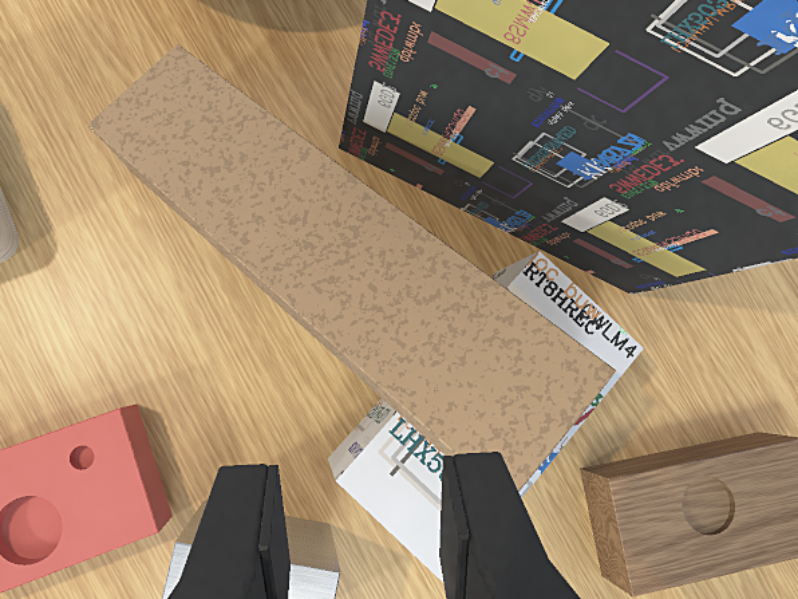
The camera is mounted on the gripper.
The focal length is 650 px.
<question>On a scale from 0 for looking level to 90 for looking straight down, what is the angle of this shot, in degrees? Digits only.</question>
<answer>79</answer>
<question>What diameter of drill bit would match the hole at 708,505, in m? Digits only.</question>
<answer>0.03</answer>
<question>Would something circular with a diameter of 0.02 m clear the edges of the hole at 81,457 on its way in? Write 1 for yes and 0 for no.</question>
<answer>0</answer>
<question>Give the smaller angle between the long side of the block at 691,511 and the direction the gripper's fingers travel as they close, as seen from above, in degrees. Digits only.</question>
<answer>7</answer>
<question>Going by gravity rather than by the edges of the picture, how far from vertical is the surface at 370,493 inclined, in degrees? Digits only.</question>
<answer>90</answer>
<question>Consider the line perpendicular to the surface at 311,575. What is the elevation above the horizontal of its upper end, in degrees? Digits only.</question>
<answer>89</answer>
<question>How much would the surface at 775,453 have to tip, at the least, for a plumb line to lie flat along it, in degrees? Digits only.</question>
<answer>90</answer>
